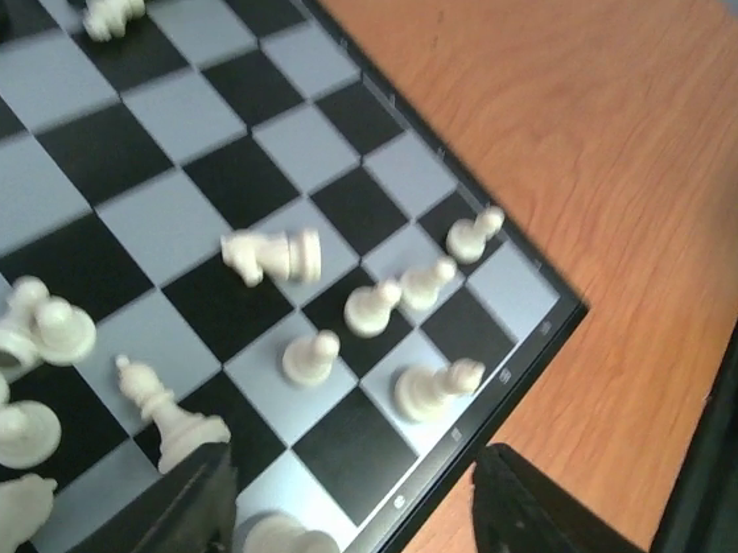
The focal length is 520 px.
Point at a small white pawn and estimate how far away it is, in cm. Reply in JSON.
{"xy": [23, 432], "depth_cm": 12.4}
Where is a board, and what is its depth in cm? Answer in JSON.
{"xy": [95, 168], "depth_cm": 16.5}
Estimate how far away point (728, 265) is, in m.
0.300
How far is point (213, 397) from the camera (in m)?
0.152
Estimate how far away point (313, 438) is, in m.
0.159
